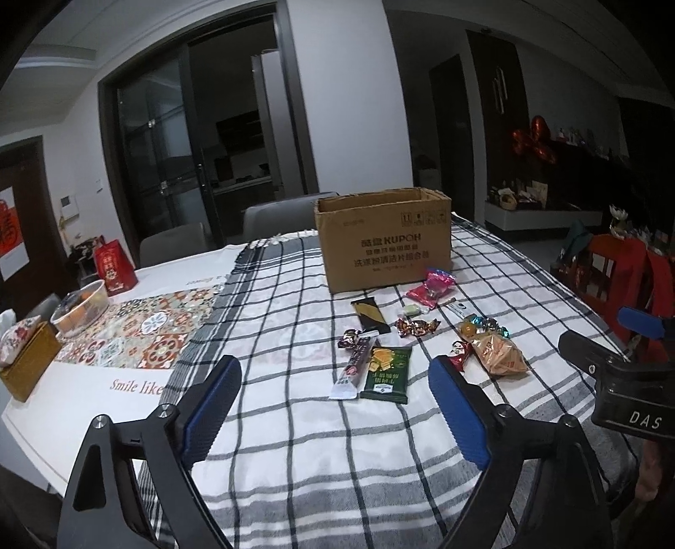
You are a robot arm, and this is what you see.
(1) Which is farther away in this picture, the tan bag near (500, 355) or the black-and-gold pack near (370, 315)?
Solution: The black-and-gold pack.
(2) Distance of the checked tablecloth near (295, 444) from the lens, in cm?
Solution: About 23.1 cm.
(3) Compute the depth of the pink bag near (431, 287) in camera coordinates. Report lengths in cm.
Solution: About 41.1 cm.
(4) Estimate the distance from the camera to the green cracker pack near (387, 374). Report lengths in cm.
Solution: About 28.5 cm.
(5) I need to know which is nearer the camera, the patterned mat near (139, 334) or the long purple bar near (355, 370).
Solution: The long purple bar.
